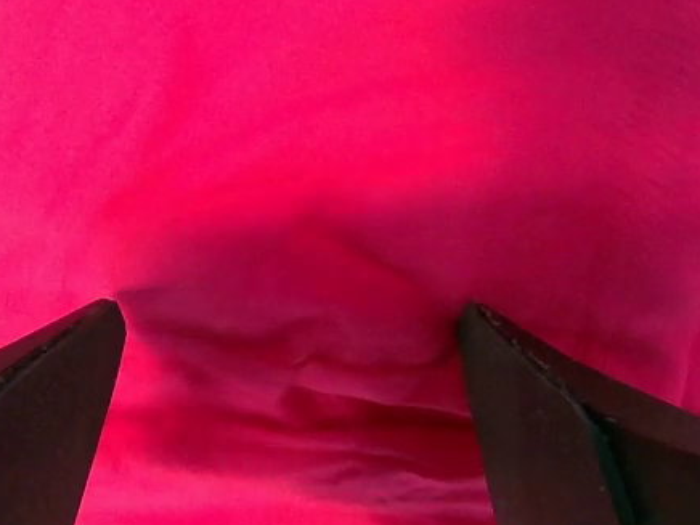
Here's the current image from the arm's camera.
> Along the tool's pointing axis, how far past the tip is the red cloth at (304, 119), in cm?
I'd say 2.1 cm.
